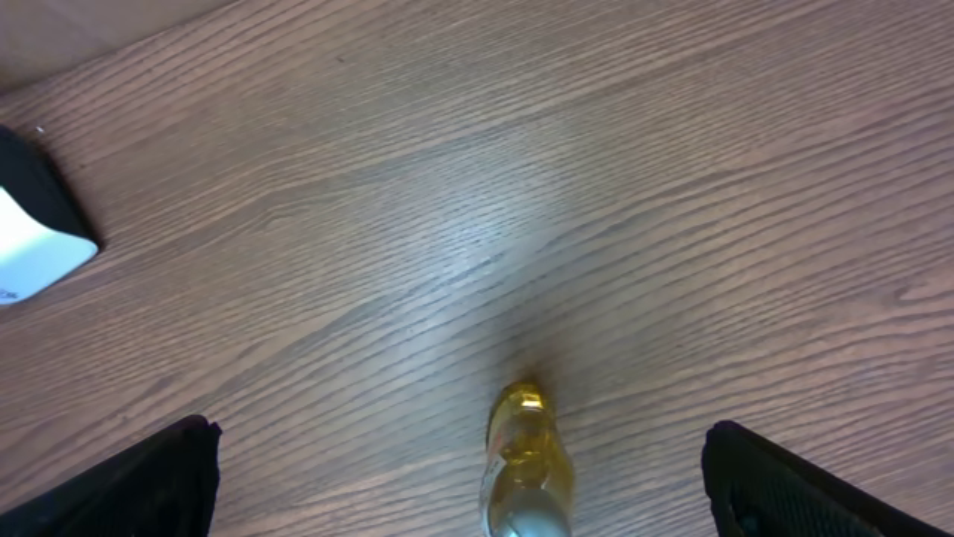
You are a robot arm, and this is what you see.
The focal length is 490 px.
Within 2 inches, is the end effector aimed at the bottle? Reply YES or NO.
NO
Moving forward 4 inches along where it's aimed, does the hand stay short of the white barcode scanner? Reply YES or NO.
YES
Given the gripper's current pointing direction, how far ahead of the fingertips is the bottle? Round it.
Roughly 3 inches ahead of the tips.
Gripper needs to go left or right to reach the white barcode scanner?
The white barcode scanner? left.
